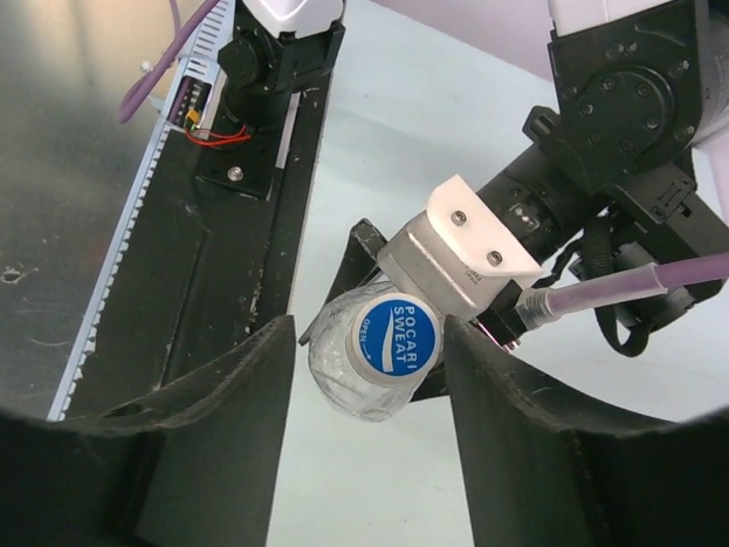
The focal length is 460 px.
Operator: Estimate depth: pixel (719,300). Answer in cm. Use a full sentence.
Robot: From the look of it, pixel (719,300) is 67.9 cm from the camera.
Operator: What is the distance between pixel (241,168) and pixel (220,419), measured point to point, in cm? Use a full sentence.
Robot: Between pixel (241,168) and pixel (220,419), the distance is 41.0 cm.
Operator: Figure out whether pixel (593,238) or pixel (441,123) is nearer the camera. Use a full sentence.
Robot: Comparing how far pixel (441,123) and pixel (593,238) are from the camera, the nearer is pixel (593,238).
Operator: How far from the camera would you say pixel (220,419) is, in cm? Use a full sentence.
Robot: In camera coordinates, pixel (220,419) has a depth of 7.9 cm.
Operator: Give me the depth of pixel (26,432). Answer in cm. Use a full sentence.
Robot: Pixel (26,432) lies at roughly 4.0 cm from the camera.
